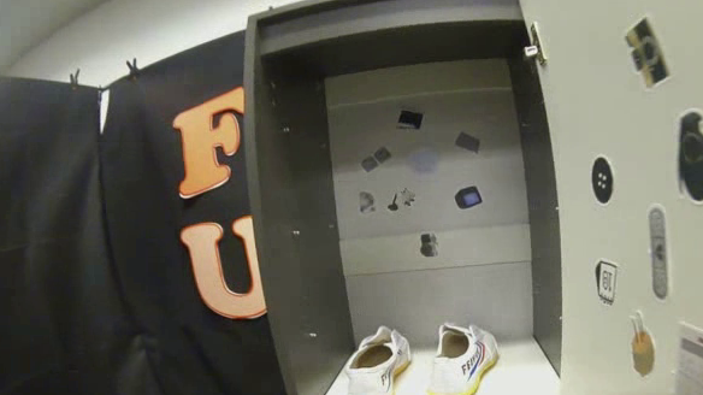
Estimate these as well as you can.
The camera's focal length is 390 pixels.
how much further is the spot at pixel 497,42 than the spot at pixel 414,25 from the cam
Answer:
approximately 8.0 centimeters
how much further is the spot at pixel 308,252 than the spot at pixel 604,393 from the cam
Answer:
approximately 33.1 centimeters
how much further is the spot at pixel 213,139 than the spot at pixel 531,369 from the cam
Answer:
approximately 51.5 centimeters
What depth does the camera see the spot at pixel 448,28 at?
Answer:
approximately 48.3 centimeters
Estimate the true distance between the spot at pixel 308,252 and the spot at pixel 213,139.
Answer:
approximately 58.2 centimeters
